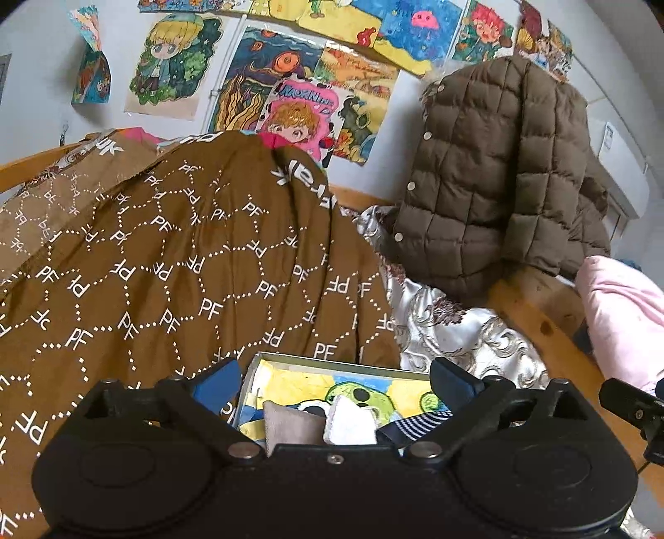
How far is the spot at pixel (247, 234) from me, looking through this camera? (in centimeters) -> ~49.8 cm
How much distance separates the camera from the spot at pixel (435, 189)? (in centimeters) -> ~71.1 cm
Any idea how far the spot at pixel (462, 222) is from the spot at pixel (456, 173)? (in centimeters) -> ~11.7 cm
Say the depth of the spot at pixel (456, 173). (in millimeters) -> ~663 mm
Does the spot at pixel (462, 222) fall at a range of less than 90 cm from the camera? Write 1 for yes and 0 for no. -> 1
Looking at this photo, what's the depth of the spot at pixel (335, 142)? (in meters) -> ~0.932 m
